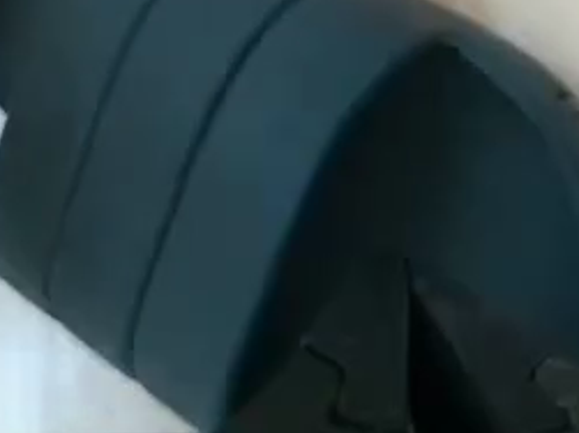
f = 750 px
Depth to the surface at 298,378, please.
about 7.0 cm
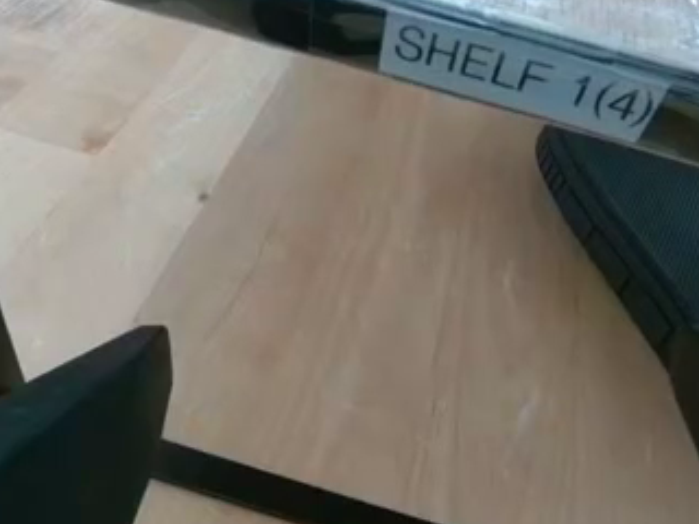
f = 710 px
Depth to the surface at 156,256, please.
about 25.2 cm
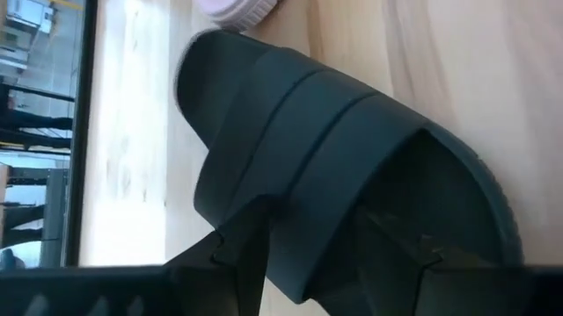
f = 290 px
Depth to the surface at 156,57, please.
about 34.2 cm
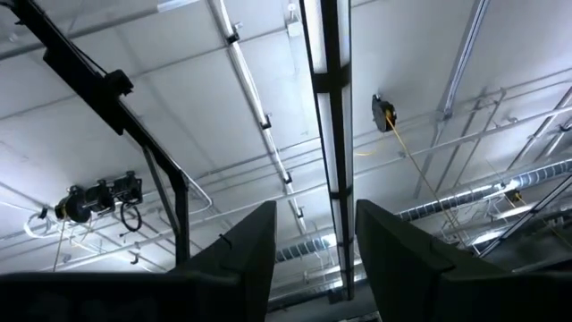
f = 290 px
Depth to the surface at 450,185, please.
about 458.7 cm
